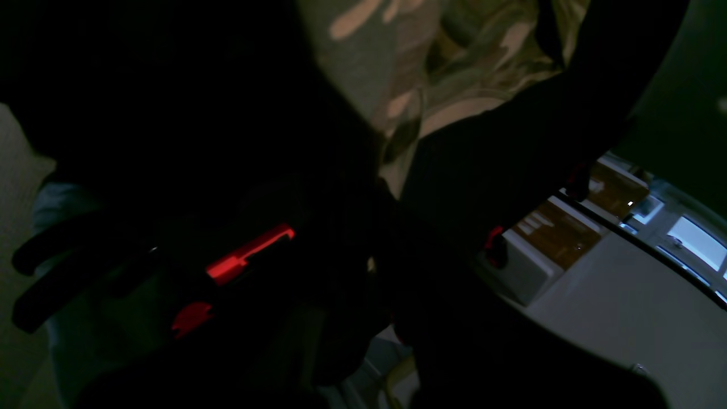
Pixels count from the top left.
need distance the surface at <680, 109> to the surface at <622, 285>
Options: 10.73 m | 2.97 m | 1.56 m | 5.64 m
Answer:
1.56 m
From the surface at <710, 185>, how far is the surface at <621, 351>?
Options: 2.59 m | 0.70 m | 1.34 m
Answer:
1.34 m
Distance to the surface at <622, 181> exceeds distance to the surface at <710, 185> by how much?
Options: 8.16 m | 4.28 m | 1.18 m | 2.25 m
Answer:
1.18 m
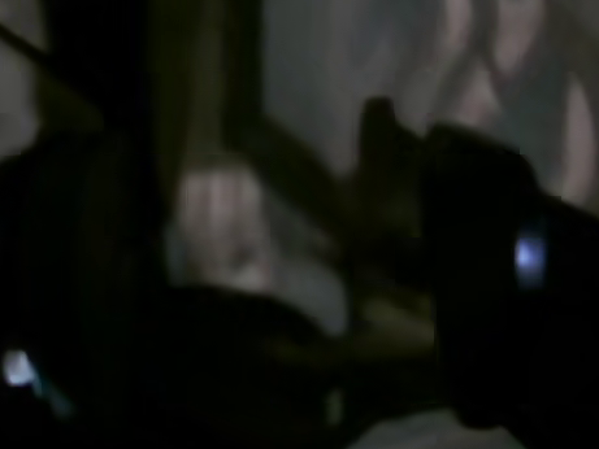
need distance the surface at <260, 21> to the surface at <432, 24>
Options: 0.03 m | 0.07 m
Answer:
0.03 m
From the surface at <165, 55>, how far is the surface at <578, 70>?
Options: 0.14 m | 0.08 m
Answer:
0.08 m
